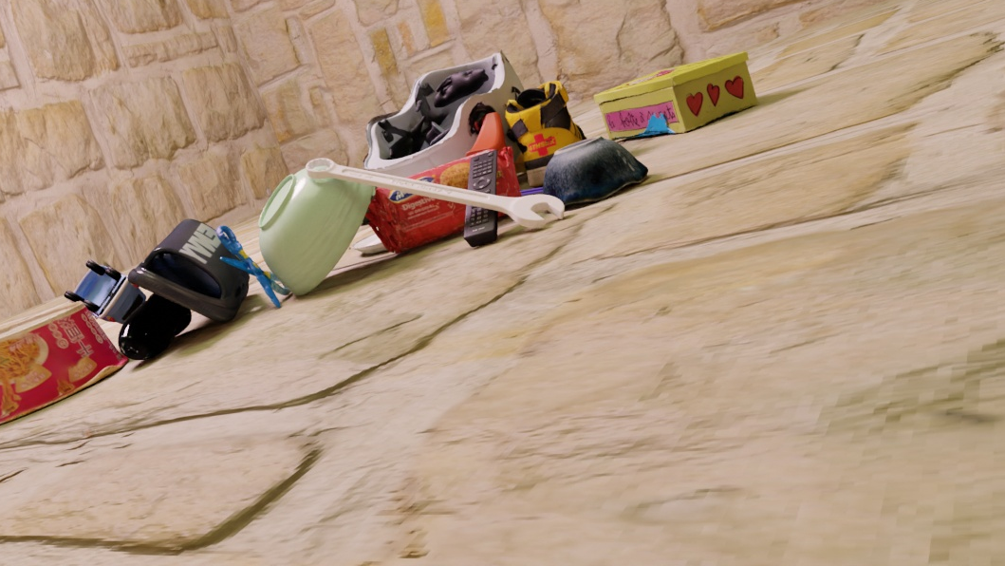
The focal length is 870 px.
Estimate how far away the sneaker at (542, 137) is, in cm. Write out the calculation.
Edges: (508, 100), (542, 185)
Real size across the view ≈ 12.5 cm
Apparent size = √((542 − 508)² + (185 − 100)²) = 92 px
Depth = focal length × real size ÷ apparent size = 870 × 12.5 ÷ 92 = 118.2 cm
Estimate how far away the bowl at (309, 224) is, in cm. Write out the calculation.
Edges: (357, 183), (294, 294)
Real size across the view ≈ 13.7 cm
Apparent size = √((357 − 294)² + (294 − 183)²) = 128 px
Depth = focal length × real size ÷ apparent size = 870 × 13.7 ÷ 128 = 93.1 cm
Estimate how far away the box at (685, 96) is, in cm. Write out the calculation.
Edges: (604, 120), (751, 80)
Real size across the view ≈ 21.3 cm
Apparent size = √((751 − 604)² + (120 − 80)²) = 152 px
Depth = focal length × real size ÷ apparent size = 870 × 21.3 ÷ 152 = 121.9 cm
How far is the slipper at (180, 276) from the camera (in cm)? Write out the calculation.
Edges: (148, 254), (245, 298)
Real size across the view ≈ 11.9 cm
Apparent size = √((245 − 148)² + (298 − 254)²) = 107 px
Depth = focal length × real size ÷ apparent size = 870 × 11.9 ÷ 107 = 96.8 cm
